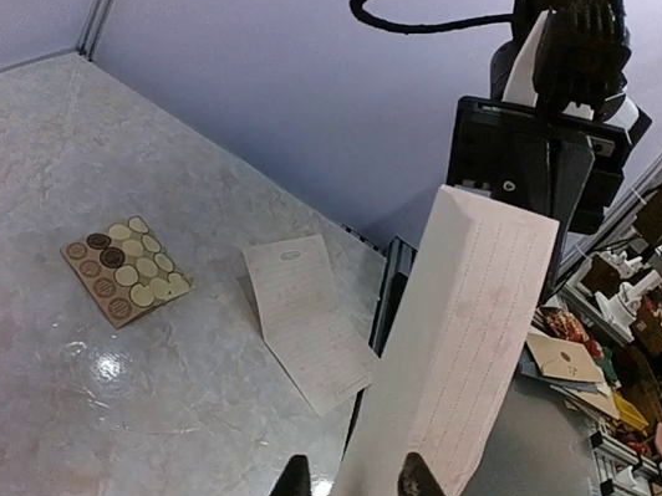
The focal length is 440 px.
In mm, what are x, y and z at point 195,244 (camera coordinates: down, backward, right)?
(-5, -525, -166)

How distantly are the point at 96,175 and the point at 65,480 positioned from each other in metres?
0.375

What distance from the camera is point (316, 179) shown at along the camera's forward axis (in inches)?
31.30

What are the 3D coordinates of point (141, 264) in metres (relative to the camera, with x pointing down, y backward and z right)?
(0.017, -0.441, -0.203)

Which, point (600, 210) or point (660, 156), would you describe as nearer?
point (600, 210)

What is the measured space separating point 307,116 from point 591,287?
1.100m

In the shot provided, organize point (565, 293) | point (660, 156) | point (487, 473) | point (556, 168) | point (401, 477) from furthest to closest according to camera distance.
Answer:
point (565, 293) > point (660, 156) > point (487, 473) > point (556, 168) > point (401, 477)

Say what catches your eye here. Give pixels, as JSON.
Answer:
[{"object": "sheet", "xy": [473, 315]}]

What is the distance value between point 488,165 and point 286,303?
0.341 metres

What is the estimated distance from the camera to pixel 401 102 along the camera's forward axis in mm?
693

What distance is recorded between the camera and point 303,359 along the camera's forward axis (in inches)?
19.22

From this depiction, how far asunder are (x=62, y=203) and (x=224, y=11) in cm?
44.1

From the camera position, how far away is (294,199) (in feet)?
2.385

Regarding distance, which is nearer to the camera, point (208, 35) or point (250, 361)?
point (250, 361)

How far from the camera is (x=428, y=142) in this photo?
2.349ft

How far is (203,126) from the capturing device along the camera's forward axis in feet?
2.593

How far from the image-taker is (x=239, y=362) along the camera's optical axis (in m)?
0.439

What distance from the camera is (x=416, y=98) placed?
683 mm
